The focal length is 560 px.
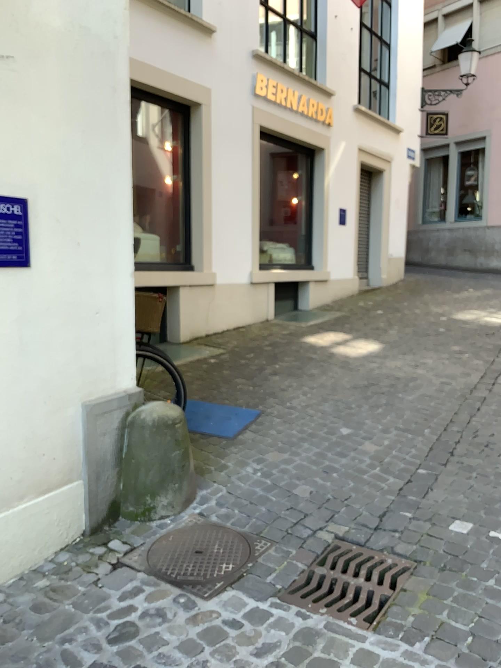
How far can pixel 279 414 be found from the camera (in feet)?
13.7

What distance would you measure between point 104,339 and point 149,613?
1.25 m

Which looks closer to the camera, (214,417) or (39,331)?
(39,331)

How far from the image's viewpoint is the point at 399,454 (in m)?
3.49

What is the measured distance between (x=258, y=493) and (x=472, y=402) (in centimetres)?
219

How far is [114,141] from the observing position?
104 inches

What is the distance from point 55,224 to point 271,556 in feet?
5.74

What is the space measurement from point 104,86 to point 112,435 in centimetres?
167

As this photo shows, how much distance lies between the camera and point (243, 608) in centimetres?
216

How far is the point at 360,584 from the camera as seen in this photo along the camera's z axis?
2.27 metres

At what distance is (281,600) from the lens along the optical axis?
2203 millimetres

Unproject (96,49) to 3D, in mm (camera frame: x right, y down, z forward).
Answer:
(-706, -1286, 2553)

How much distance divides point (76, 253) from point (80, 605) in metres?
1.48

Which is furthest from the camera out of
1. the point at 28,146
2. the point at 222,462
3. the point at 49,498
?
the point at 222,462

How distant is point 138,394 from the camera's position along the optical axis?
2990 millimetres

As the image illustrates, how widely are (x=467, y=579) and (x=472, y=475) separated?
1008 mm

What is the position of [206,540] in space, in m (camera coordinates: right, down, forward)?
(-0.21, 0.98, 2.64)

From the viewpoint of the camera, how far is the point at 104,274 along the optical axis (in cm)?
272

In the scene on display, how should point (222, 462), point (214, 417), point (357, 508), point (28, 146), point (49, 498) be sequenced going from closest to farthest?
point (28, 146)
point (49, 498)
point (357, 508)
point (222, 462)
point (214, 417)

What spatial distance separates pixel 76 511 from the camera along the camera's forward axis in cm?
265

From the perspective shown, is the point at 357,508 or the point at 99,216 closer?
the point at 99,216

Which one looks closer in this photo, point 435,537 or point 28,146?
point 28,146

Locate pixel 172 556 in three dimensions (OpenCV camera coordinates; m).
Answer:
(-0.36, 1.01, 2.52)
